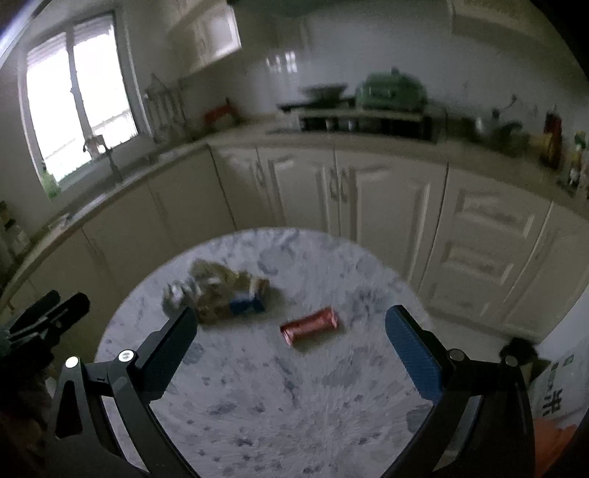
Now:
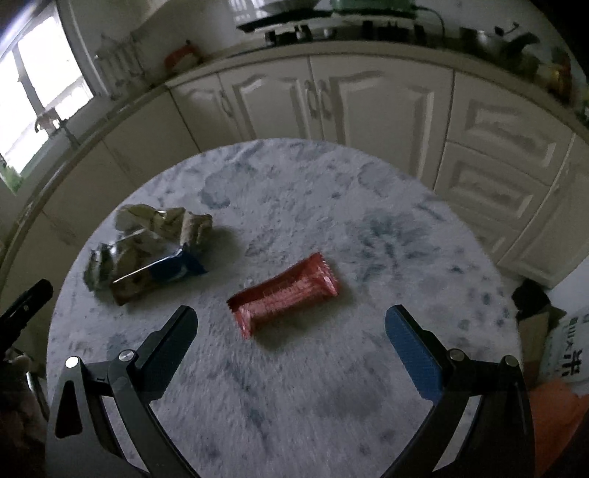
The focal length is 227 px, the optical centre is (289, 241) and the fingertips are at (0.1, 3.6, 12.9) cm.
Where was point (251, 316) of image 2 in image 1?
[293, 334]
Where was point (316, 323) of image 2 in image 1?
[325, 340]
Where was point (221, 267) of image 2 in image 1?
[274, 309]
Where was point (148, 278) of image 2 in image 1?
[226, 310]
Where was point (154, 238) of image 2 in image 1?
[227, 286]
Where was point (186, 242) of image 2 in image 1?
[255, 293]
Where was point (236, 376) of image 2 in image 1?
[280, 364]
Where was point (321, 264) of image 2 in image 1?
[330, 312]
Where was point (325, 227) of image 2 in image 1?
[334, 293]
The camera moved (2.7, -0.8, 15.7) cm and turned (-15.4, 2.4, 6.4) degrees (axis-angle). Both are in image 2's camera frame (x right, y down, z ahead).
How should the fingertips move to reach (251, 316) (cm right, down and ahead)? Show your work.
Match in image 1: (293, 334)
Lens distortion: too large to triangulate
Depth by eye ~ 14.4 cm
Right of the camera ~ -2.5 cm
Down from the camera ~ 5.0 cm
Offset = (right, down, depth) - fingertips = (-2.5, 5.0, 14.4) - (0.1, 3.6, 12.9) = (-2.6, 1.4, 1.5) cm
Is that point where the fingertips would close? maybe
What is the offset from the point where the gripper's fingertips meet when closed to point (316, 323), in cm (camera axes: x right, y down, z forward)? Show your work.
Match in image 1: (325, 340)
Lens distortion: too large to triangulate
Depth by eye ~ 14.1 cm
Right of the camera ~ 1.8 cm
Down from the camera ~ 5.4 cm
Offset = (right, down, depth) - fingertips = (1.8, 5.4, 14.1) - (0.1, 3.6, 12.9) = (1.7, 1.8, 1.2) cm
Is that point where the fingertips would close? no
